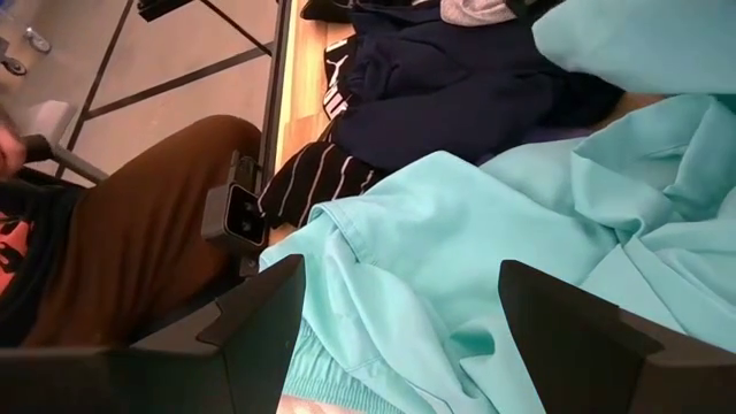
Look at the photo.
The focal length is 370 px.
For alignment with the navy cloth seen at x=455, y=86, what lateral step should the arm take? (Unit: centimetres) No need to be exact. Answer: right: 5
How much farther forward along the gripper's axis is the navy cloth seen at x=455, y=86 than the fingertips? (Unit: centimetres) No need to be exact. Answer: 19
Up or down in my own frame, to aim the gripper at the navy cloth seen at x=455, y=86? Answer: up
